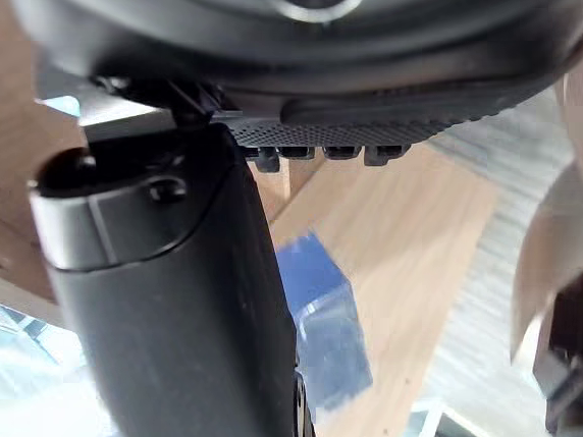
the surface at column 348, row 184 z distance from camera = 30.2 inches
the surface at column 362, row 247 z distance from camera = 27.5 inches
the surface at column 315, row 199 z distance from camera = 29.1 inches
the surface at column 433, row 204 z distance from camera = 30.4 inches
